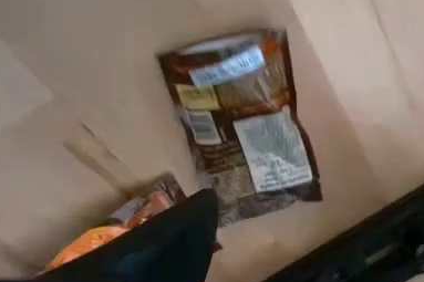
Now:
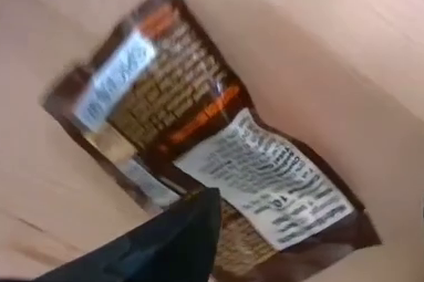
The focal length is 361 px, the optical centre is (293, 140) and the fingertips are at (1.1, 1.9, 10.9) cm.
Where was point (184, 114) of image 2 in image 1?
[259, 99]
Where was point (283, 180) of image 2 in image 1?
[284, 151]
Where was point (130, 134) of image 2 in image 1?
[221, 98]
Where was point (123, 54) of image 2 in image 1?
[247, 55]
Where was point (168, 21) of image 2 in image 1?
[272, 47]
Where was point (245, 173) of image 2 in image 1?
[267, 140]
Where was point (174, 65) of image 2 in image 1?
[268, 72]
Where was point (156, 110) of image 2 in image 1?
[248, 91]
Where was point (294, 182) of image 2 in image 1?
[289, 153]
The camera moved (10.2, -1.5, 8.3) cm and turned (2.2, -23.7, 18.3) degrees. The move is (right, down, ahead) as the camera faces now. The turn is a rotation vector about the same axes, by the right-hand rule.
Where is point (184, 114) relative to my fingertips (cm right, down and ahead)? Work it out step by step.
Match in image 1: (259, 99)
Lens distortion: small
With the camera's turn undone = (259, 99) rotated by (-2.2, 23.7, -18.3) degrees = (400, 100)
Shift in x = 400 - 184 = 216 px
Pixels from centre = 400 - 293 = 107 px
Depth = (focal length * move right - pixels from centre * move ahead) / shift = (361 * 10.2 - 107 * 8.3) / 216 = (3682.2 - 888.1) / 216 = 2794.1 / 216 = 12.9 cm
Right of the camera = (x - centre x) * depth / focal length = (184 - 293) * 12.9 / 361 = -3.9 cm
Down from the camera = (y - centre y) * depth / focal length = (114 - 140) * 12.9 / 361 = -0.9 cm
Offset = (right, down, depth) - fingertips = (-3.9, -0.9, 12.9) - (1.1, 1.9, 10.9) = (-5.0, -2.8, 2.0) cm
Between the fingers? no
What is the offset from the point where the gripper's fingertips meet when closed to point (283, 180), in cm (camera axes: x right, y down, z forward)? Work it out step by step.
Match in image 1: (284, 151)
Lens distortion: small
With the camera's turn undone = (284, 151) rotated by (-2.2, 23.7, -18.3) degrees = (445, 143)
Shift in x = 445 - 283 = 162 px
Pixels from centre = 445 - 293 = 152 px
Depth = (focal length * move right - pixels from centre * move ahead) / shift = (361 * 10.2 - 152 * 8.3) / 162 = (3682.2 - 1261.6) / 162 = 2420.6 / 162 = 14.9 cm
Right of the camera = (x - centre x) * depth / focal length = (283 - 293) * 14.9 / 361 = -0.4 cm
Down from the camera = (y - centre y) * depth / focal length = (180 - 140) * 14.9 / 361 = 1.7 cm
Offset = (right, down, depth) - fingertips = (-0.4, 1.7, 14.9) - (1.1, 1.9, 10.9) = (-1.5, -0.2, 4.0) cm
Between the fingers? no
